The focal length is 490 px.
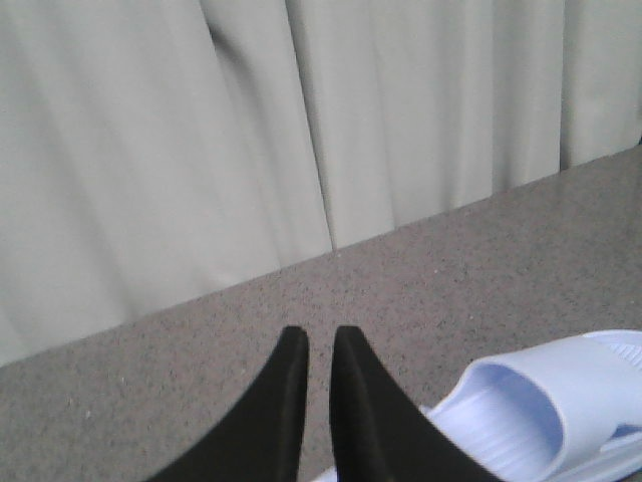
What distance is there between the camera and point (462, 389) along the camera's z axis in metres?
0.364

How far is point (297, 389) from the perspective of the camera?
0.084 meters

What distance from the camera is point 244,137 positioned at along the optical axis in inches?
20.78

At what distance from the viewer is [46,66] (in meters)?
0.430

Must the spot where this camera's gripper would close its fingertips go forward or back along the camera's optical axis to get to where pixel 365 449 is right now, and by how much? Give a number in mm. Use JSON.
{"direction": "back", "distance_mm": 48}

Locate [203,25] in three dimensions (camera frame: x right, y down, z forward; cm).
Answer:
(-11.0, -18.2, 46.3)

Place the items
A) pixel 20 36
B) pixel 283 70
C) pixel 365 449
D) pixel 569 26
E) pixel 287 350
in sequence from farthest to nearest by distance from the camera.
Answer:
pixel 569 26 → pixel 283 70 → pixel 20 36 → pixel 287 350 → pixel 365 449

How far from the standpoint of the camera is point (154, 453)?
41.0cm

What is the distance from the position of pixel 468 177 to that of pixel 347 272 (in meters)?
0.229

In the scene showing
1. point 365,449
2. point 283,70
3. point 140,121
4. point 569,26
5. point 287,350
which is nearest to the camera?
point 365,449

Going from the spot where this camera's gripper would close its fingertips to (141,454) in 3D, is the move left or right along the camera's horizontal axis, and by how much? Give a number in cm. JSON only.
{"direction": "left", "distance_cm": 14.7}

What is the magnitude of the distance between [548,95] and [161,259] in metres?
0.545

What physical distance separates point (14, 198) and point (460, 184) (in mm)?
524

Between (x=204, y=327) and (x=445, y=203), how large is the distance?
0.369 meters

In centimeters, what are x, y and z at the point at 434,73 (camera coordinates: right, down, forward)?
(13.7, -17.8, 60.0)

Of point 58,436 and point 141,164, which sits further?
point 141,164

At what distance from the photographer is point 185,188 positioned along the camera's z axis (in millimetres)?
522

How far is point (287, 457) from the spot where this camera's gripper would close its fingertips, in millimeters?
51

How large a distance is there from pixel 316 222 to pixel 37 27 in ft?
1.118

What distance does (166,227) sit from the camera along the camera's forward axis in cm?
53.4

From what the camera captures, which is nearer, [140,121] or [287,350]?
[287,350]

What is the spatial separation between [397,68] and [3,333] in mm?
508

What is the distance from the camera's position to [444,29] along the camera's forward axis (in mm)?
582

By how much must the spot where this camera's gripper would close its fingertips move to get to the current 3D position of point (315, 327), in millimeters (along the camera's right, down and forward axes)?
(-6, 79, 402)

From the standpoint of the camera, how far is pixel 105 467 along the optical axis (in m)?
0.403

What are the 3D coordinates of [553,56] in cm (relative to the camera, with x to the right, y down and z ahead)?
(30.3, -21.5, 65.3)

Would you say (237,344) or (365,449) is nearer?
(365,449)
